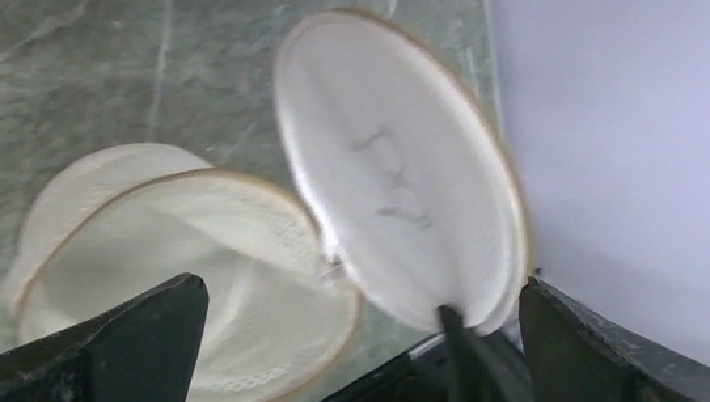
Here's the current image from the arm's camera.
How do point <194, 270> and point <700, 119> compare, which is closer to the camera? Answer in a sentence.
Point <194, 270> is the nearer one.
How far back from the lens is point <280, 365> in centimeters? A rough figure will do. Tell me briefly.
Maybe 34cm.
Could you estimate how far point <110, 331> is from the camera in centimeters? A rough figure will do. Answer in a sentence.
That's 10cm.
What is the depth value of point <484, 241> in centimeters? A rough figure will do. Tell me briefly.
23cm or so.
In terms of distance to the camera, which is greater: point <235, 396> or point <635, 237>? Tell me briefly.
point <635, 237>
